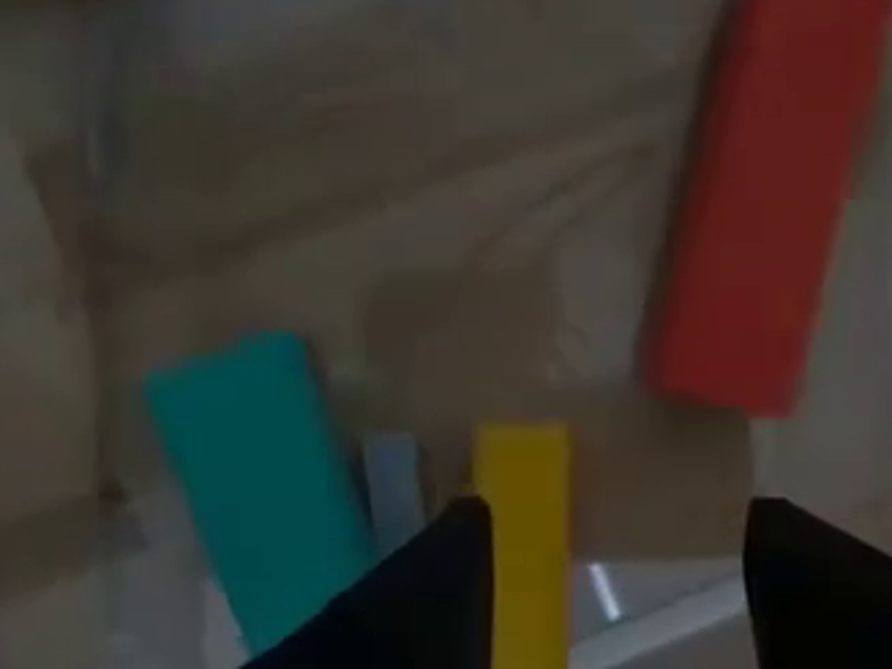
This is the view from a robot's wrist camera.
Suppose someone mistakenly exchanged the positions of the teal block @ (255, 487) and the red bar @ (770, 181). Would the red bar @ (770, 181) end up on the right or left of the teal block @ (255, 487) from this camera's view?
Left
Counting items across the picture from one side, which side, left or right, should you count from for the red bar @ (770, 181) to be counted after the yellow bar @ (522, 632)?
Left
During a left-to-right gripper sweep in the camera's view, is the teal block @ (255, 487) reached after or before the gripper's present spot?
Before
